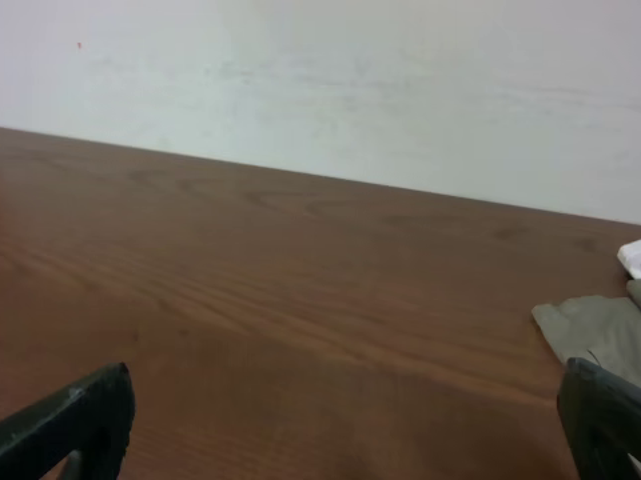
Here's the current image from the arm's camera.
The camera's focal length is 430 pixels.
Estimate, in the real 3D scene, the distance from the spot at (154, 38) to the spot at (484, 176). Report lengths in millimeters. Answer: It comes to 530 millimeters.
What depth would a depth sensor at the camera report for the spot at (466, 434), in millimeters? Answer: Roughly 274 millimeters.
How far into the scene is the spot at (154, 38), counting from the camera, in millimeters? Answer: Roughly 666 millimeters from the viewpoint.
